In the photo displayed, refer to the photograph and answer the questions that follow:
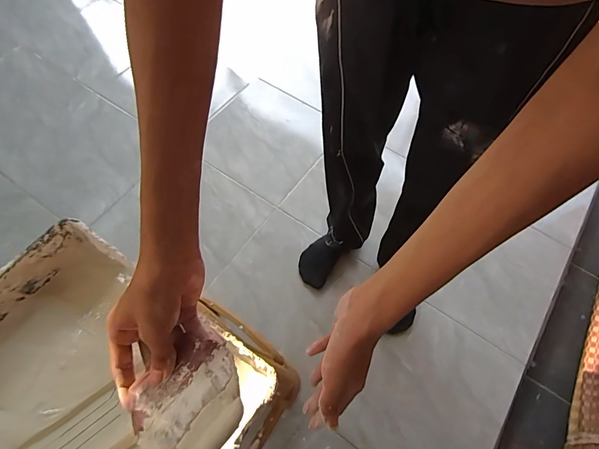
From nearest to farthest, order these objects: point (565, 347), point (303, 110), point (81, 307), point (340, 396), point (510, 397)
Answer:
1. point (340, 396)
2. point (81, 307)
3. point (510, 397)
4. point (565, 347)
5. point (303, 110)

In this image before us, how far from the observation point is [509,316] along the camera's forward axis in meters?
0.920

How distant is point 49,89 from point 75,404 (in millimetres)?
1212

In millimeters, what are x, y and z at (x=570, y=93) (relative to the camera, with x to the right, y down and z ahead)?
(153, -74, 198)

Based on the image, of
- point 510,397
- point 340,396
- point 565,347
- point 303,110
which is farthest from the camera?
point 303,110

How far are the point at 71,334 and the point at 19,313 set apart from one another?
0.080 meters

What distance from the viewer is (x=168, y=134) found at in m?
0.286

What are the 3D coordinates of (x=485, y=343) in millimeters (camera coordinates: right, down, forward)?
(475, 302, 889)

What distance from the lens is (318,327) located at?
904mm

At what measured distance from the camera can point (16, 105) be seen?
4.114ft

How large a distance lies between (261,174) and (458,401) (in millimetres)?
806

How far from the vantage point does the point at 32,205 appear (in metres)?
1.195

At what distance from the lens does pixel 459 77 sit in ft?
1.632

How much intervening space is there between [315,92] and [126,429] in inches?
66.93

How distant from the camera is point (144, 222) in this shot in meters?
0.301

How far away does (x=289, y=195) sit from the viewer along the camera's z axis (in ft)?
3.627

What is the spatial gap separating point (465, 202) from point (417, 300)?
85mm

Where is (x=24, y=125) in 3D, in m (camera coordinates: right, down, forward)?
(-0.884, -0.320, 1.223)

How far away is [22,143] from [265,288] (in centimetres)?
91.3

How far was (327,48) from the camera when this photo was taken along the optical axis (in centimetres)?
55.4

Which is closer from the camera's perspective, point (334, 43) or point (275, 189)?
point (334, 43)

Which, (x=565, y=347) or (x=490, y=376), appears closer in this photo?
(x=490, y=376)

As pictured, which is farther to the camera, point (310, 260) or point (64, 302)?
point (310, 260)
